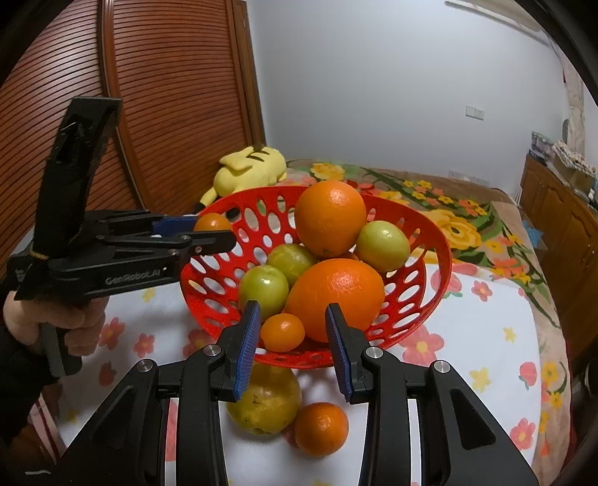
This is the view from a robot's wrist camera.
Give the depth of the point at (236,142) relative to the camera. Approx. 1.088 meters.
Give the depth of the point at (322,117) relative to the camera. Approx. 1.789 meters.
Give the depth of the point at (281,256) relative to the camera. Approx. 0.242 meters.
